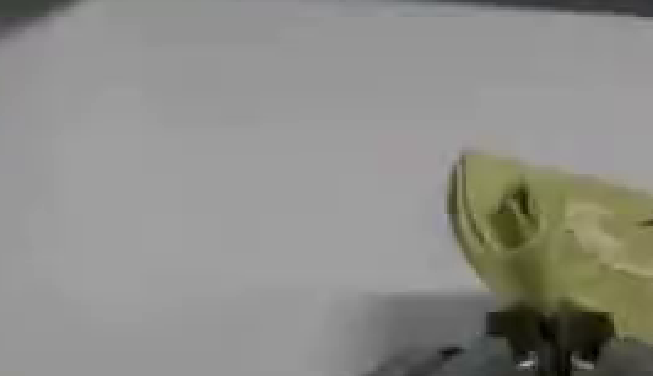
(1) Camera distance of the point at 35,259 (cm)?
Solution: 35.4 cm
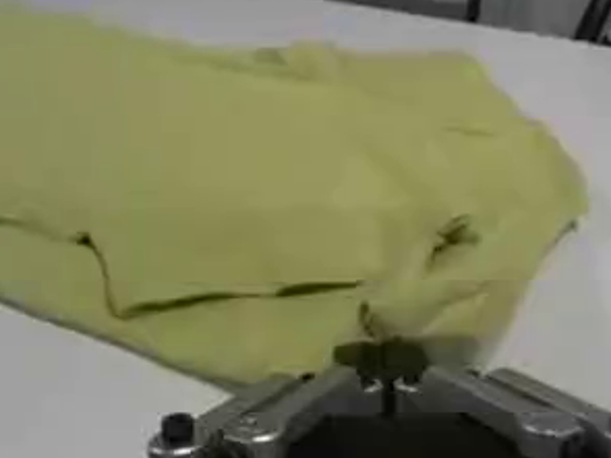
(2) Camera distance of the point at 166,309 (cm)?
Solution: 29.0 cm
